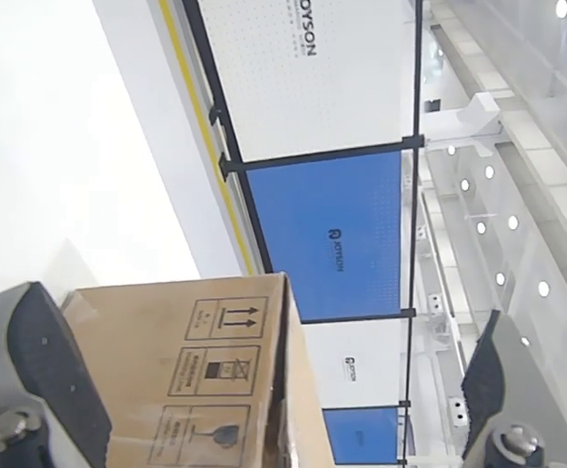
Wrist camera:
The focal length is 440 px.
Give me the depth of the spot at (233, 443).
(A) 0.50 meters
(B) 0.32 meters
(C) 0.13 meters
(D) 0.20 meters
(D)
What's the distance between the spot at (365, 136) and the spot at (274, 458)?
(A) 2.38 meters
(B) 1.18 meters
(A)
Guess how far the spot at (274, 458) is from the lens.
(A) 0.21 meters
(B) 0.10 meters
(A)
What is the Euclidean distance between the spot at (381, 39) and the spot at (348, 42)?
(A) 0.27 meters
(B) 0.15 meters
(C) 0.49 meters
(B)
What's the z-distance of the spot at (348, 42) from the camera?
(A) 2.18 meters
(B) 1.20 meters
(A)
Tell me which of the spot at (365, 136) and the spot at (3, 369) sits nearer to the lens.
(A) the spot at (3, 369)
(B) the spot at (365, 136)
(A)
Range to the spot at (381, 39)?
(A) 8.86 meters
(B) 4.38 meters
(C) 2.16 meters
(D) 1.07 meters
(C)
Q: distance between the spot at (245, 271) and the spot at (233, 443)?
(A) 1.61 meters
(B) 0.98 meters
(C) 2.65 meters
(C)
